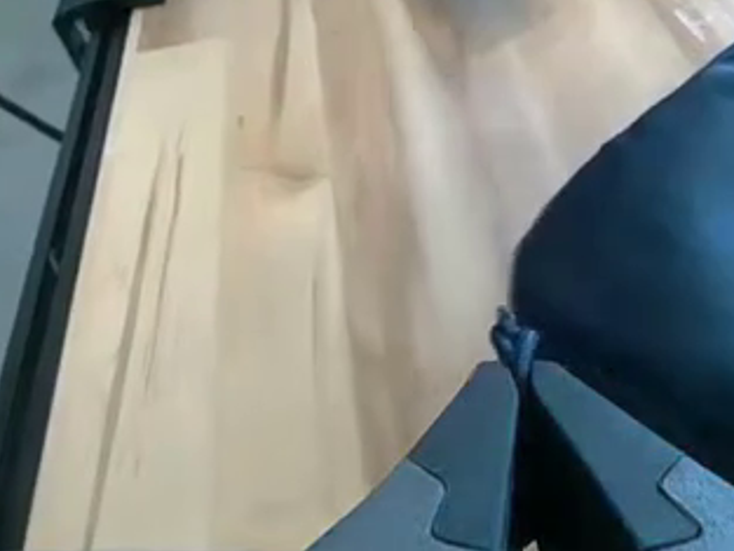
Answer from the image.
<question>What depth does the camera see pixel [507, 169] at? (Unit: cm) Digits only.</question>
<answer>28.8</answer>
<question>What depth does the camera see pixel [451, 470] at? (Unit: cm) Digits only.</question>
<answer>7.1</answer>
<question>What depth does the camera see pixel [334, 73] at? (Unit: cm) Digits only.</question>
<answer>35.0</answer>
<question>What depth does the camera see pixel [495, 94] at? (Unit: cm) Digits only.</question>
<answer>32.0</answer>
<question>What depth does the camera see pixel [99, 502] at? (Unit: cm) Digits only.</question>
<answer>22.9</answer>
<question>What depth does the camera see pixel [519, 10] at? (Unit: cm) Digits only.</question>
<answer>36.0</answer>
<question>If I drew a straight line from pixel [451, 470] to pixel [230, 216], how long would it be? (Unit: cm) Digits only.</question>
<answer>23.9</answer>
